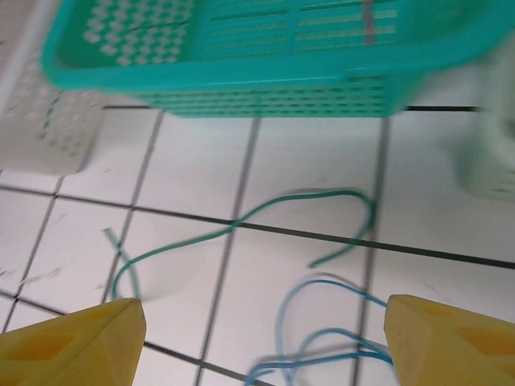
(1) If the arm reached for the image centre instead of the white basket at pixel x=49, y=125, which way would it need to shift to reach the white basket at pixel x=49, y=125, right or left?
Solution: Left.
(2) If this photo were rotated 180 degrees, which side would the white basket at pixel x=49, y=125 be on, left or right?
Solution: Right.
